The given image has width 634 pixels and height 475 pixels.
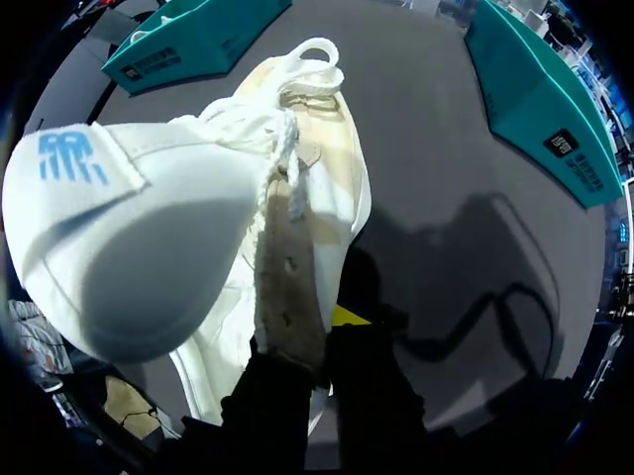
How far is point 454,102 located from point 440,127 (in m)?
0.064

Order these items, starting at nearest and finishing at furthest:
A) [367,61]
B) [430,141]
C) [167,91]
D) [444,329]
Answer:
[444,329] → [430,141] → [367,61] → [167,91]

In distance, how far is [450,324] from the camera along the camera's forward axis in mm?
178

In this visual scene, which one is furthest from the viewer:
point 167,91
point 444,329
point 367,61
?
point 167,91

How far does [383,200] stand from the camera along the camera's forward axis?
0.202m

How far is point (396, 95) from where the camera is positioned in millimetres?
217

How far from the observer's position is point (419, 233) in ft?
0.638

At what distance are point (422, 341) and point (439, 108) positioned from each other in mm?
283

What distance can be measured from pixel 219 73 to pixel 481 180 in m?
0.417

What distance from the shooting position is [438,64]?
0.723 ft

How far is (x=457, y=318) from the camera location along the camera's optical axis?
7.01 inches

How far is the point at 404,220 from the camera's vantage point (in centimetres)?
19.7

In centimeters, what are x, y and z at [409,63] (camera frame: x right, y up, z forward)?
(13.3, 24.8, 22.3)

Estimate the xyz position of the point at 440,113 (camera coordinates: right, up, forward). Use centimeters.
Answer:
(15.3, 14.7, 20.9)

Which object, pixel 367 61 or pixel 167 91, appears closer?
pixel 367 61

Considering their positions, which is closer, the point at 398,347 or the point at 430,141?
the point at 398,347

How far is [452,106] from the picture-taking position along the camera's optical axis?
20.9 centimetres

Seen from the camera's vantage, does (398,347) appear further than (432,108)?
No

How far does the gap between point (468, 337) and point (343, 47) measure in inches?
17.04

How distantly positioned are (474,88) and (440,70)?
0.205 feet

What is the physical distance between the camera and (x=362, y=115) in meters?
0.216

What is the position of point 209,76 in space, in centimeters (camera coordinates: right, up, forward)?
(-19.1, 26.0, 25.2)

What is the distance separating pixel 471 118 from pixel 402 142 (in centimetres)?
12.8
